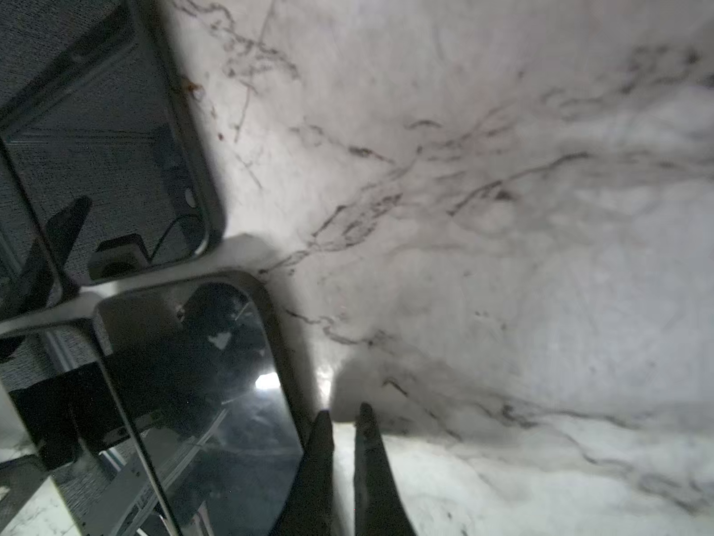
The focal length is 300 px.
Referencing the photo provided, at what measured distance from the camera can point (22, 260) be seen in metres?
0.103

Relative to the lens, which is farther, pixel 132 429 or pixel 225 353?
pixel 132 429

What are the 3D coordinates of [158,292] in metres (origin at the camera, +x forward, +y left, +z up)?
(0.092, 0.065, -0.007)

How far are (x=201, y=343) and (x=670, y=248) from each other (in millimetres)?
123

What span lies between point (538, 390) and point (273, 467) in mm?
85

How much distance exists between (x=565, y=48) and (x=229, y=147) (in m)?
0.083

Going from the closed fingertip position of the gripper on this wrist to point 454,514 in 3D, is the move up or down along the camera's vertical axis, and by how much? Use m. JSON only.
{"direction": "down", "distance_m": 0.027}

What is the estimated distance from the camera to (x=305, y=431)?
0.332 feet

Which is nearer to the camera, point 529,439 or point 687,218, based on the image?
point 687,218

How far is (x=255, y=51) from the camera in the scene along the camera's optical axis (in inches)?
2.94

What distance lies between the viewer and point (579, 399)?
8.4 centimetres

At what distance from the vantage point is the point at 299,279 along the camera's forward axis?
0.090 metres

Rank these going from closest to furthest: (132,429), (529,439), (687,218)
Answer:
1. (687,218)
2. (529,439)
3. (132,429)

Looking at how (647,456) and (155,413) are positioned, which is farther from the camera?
(155,413)

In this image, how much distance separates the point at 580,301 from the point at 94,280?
0.148 m

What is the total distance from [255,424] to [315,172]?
0.079m

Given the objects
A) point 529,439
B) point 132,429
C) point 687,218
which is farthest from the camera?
point 132,429

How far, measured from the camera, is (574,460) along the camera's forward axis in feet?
0.290

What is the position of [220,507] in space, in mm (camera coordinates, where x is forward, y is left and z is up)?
(114, 53, -85)

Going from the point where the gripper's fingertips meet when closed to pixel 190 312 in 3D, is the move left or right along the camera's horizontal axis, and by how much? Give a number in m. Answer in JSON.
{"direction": "left", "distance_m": 0.044}

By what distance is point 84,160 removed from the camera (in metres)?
0.085

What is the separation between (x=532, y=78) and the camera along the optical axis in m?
0.066

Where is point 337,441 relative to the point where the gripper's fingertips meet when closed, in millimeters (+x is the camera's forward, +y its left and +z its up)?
(8, -2, -8)

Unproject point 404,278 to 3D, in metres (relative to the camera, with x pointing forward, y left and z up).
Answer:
(0.084, -0.013, -0.002)

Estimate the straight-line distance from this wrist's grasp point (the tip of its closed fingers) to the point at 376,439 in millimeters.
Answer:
21

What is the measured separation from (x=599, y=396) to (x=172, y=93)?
134 millimetres

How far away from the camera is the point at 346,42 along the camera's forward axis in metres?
0.070
